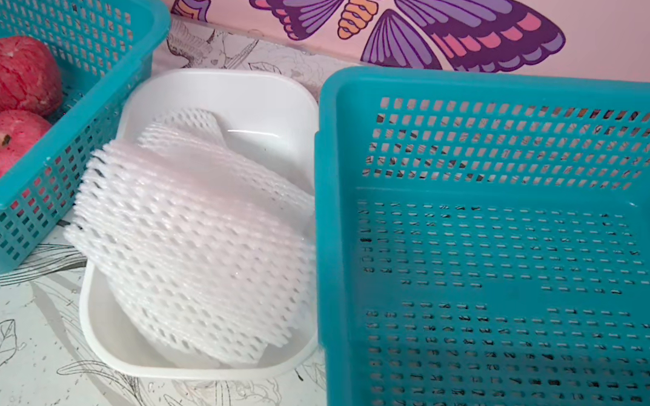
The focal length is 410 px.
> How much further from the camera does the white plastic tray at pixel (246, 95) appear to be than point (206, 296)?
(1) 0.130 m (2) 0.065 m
1
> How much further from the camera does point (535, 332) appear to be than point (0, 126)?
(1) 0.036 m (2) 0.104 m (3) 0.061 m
3
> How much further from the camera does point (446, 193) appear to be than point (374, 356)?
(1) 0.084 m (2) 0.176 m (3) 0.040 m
1
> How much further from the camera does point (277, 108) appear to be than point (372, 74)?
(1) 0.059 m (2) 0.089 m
1
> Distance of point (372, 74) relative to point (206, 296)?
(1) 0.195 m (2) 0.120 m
1
